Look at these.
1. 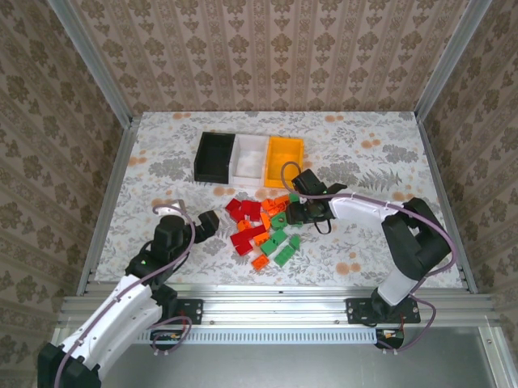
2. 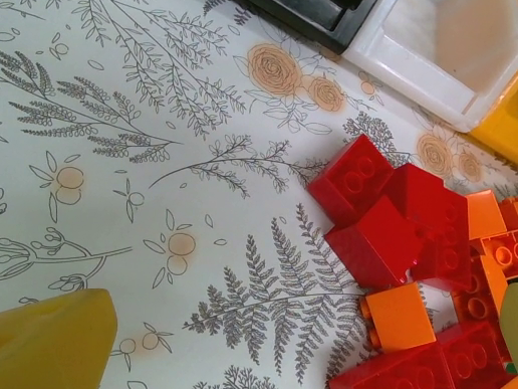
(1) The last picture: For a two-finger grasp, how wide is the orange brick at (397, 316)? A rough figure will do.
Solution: 0.03 metres.
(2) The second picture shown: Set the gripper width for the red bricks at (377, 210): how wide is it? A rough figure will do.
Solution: 0.05 metres.
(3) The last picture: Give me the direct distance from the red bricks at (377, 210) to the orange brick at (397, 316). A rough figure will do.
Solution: 0.06 metres.
